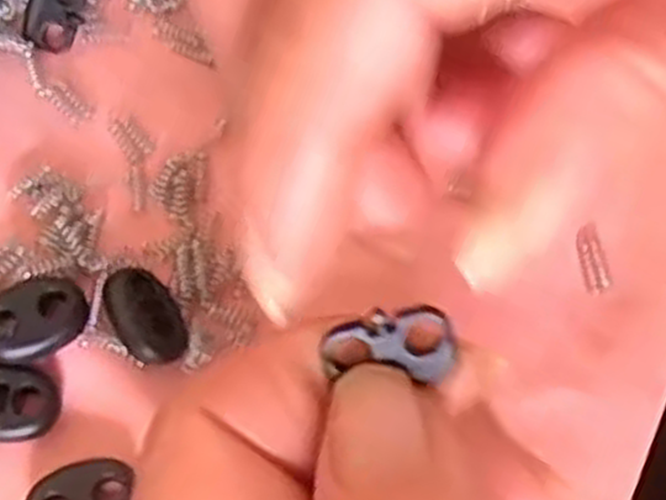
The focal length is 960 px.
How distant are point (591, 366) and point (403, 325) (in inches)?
3.60

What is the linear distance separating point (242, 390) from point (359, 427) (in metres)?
0.017

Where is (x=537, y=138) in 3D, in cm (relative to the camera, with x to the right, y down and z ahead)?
(2.5, -1.4, 11.9)

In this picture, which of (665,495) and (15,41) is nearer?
(15,41)

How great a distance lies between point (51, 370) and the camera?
0.621ft

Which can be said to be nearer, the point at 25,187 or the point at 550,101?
the point at 550,101

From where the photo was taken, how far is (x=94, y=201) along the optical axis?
8.06 inches

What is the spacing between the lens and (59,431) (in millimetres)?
187

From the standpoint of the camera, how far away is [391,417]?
125 millimetres

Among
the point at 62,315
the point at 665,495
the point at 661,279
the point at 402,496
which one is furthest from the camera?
the point at 665,495

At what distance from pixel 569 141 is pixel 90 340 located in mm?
109

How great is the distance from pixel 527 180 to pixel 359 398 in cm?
3.6

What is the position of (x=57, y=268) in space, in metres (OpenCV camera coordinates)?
(-0.056, 0.004, 0.191)

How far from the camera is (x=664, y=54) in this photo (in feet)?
0.390

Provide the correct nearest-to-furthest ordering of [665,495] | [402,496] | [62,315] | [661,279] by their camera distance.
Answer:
[402,496] < [62,315] < [661,279] < [665,495]

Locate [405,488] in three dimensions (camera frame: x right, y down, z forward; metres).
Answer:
(0.009, 0.029, 0.119)

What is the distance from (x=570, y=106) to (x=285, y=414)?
0.055 meters

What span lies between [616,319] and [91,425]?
0.370 feet

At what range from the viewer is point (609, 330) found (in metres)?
0.209

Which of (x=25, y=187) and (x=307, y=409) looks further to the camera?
(x=25, y=187)

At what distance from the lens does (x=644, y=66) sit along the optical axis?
4.68 inches

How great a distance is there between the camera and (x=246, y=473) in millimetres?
125

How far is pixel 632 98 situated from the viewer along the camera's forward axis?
12.0 cm
